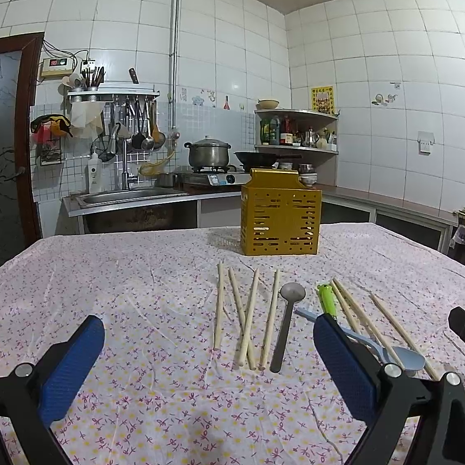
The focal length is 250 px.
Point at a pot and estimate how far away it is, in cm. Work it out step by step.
Location: (208, 152)
Edges: (189, 152), (228, 152)
Size in pixels = 228 - 189 = 39 px
Real size ~ 23.2 cm
Depth = focal length * real size / size in pixels = 250 * 23.2 / 39 = 148.7 cm
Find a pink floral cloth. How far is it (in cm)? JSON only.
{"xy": [169, 430], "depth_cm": 14.7}
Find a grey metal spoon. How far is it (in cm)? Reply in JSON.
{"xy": [293, 291], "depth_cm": 33.5}
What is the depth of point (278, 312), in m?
0.297
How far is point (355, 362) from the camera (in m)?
0.069
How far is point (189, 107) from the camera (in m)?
1.647
